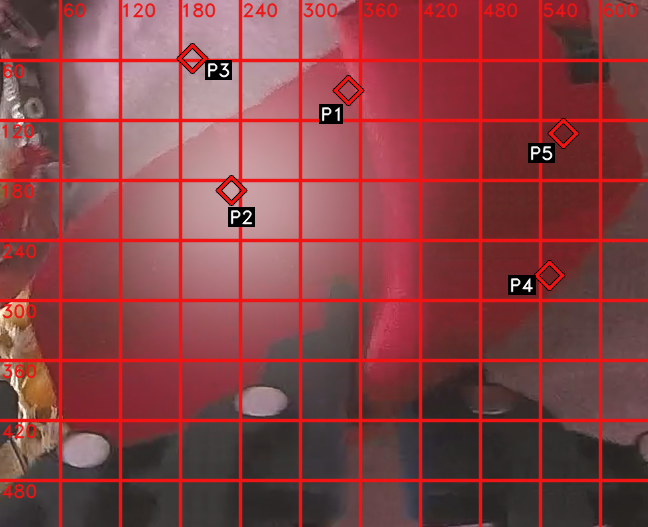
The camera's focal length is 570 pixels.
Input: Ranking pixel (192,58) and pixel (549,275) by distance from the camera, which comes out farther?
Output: pixel (192,58)
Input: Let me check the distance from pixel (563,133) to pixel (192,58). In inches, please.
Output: 5
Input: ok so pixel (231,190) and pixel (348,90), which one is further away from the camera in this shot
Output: pixel (231,190)
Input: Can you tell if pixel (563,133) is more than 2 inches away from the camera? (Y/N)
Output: Y
